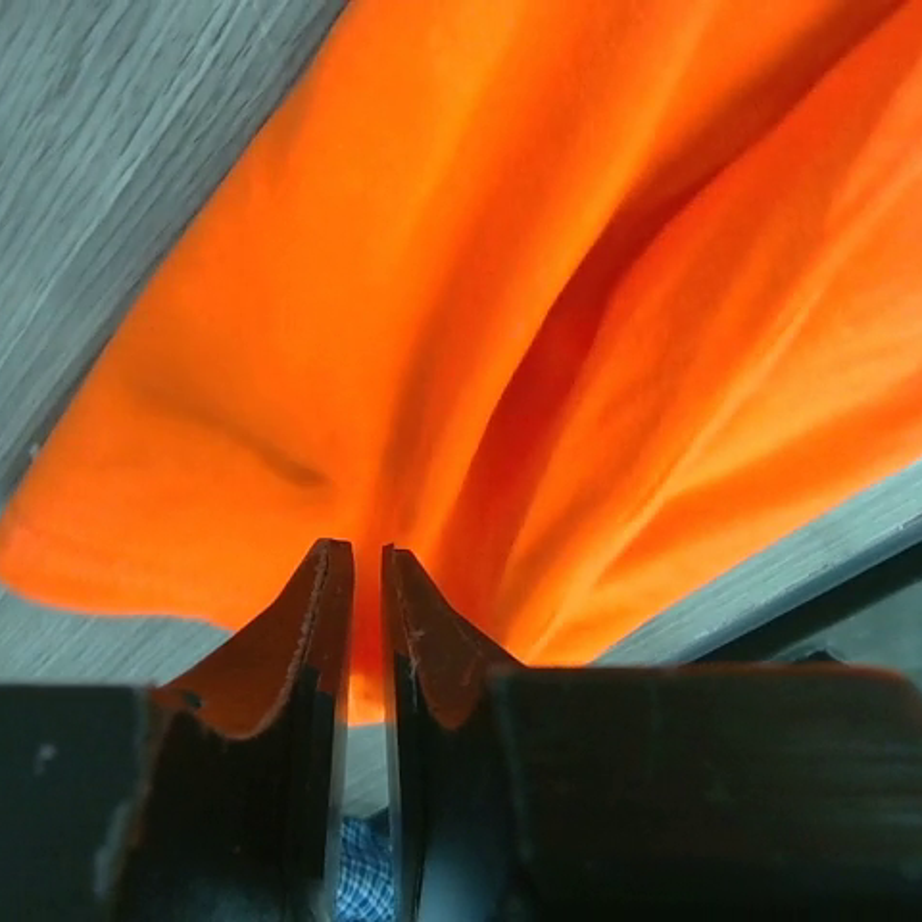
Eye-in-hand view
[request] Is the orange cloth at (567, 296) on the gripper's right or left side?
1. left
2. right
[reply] 2
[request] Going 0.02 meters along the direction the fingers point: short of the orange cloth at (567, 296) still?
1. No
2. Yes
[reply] 2
